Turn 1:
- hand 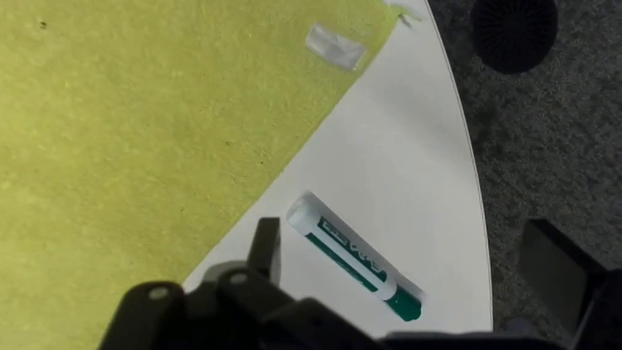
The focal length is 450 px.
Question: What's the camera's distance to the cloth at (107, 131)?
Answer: That's 0.282 m.

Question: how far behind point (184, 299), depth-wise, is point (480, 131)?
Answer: Point (480, 131) is 1.006 m farther back.

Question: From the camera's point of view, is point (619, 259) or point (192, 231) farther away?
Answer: Point (619, 259) is more distant.

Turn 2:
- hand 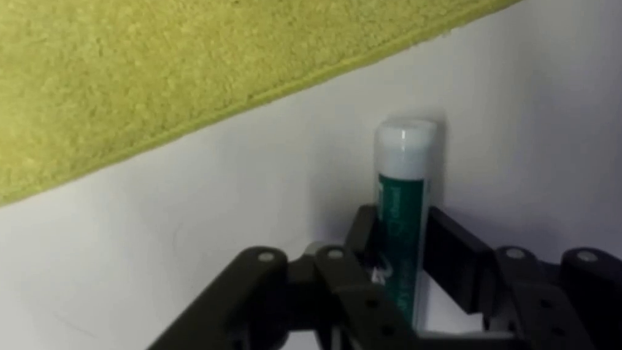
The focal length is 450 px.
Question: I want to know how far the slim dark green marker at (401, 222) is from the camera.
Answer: About 0.154 m from the camera.

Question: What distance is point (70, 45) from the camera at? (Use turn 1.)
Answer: About 0.270 m from the camera.

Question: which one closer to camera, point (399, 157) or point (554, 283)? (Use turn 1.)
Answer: The closer one is point (554, 283).

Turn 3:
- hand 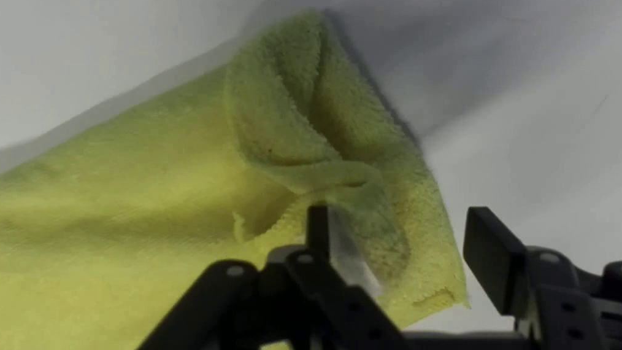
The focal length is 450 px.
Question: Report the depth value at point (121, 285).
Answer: Point (121, 285) sits about 0.211 m away.

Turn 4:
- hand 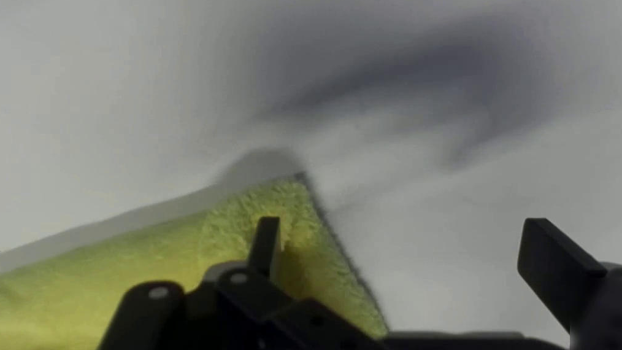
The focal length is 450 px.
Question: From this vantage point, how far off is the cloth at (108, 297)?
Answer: It's about 0.204 m away.

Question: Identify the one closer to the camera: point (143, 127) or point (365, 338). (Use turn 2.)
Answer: The nearer one is point (365, 338).

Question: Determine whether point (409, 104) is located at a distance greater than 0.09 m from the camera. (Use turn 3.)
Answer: Yes.

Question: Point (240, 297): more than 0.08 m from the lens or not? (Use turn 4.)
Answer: Yes.

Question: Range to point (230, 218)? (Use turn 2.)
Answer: About 0.178 m from the camera.

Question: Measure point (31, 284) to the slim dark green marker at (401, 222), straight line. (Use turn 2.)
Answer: My estimate is 0.154 m.

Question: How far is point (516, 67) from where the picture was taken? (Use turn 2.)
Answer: Estimated at 0.155 m.

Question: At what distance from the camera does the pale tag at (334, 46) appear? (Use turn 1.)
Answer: The camera is 0.286 m from the pale tag at (334, 46).

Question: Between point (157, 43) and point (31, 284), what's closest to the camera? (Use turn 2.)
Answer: It looks like point (157, 43) is nearer.

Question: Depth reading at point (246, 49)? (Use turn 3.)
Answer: Roughly 0.182 m from the viewpoint.

